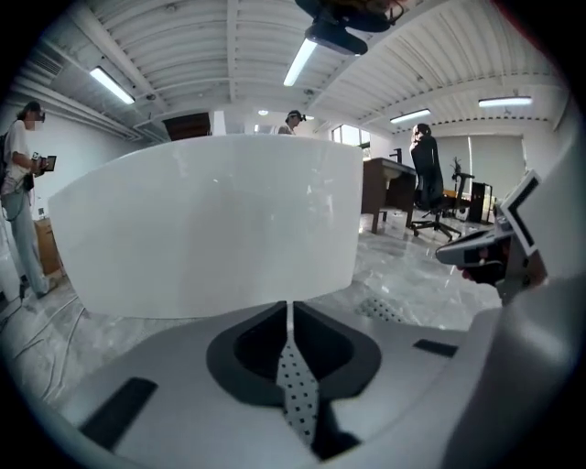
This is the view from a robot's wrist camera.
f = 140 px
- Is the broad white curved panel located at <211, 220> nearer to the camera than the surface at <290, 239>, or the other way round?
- the broad white curved panel located at <211, 220>
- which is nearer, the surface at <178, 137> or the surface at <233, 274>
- the surface at <233, 274>
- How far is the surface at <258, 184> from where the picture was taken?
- Estimated at 34 cm.
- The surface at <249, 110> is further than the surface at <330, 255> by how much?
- About 210 cm.
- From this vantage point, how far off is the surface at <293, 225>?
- I'd estimate 40 cm.
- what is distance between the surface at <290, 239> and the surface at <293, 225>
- About 4 cm.
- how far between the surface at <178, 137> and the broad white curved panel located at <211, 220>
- They're about 483 cm apart.
